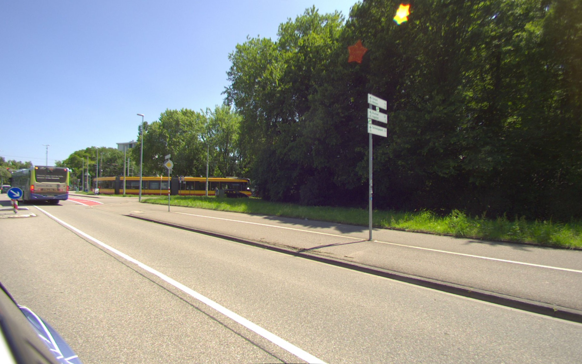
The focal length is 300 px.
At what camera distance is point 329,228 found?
10632mm

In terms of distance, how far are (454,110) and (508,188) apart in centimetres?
461

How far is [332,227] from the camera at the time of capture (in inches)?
430

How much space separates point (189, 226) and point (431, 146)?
10761 mm

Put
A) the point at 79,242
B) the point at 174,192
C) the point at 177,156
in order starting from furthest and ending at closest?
the point at 177,156 > the point at 174,192 > the point at 79,242

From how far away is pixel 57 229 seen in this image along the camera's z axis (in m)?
11.0

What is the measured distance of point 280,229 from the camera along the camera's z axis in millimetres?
10607

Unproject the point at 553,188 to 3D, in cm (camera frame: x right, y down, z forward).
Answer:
(1216, 33, 1376)

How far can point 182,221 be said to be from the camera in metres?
13.9

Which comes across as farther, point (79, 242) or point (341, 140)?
point (341, 140)

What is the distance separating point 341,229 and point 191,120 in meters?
63.6

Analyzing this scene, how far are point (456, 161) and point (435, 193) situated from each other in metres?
6.31

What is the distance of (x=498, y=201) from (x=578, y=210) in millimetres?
2890

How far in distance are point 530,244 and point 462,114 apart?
7.40 metres

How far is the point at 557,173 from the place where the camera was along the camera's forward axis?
45.2 ft

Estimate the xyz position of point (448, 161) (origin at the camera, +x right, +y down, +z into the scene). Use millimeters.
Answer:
(6923, -814, 12906)

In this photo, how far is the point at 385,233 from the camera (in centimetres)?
938

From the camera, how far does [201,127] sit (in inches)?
2609

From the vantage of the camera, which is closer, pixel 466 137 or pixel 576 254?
pixel 576 254

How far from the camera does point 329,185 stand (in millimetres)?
25027

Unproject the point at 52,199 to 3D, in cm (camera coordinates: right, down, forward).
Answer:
(-1869, 142, 2415)

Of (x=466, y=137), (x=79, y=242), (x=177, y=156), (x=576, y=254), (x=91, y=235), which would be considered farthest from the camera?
(x=177, y=156)

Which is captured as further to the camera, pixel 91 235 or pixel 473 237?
pixel 91 235
